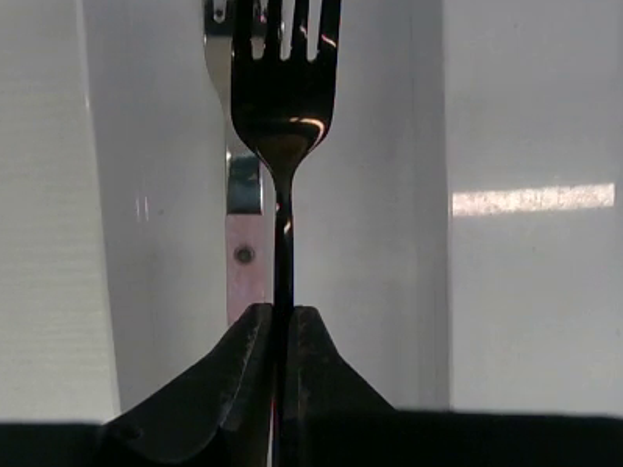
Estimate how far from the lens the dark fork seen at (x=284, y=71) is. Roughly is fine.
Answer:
6 inches
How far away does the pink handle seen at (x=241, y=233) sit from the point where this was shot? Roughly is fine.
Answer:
7 inches
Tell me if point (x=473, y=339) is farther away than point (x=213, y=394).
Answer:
yes
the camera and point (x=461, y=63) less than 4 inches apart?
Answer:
no
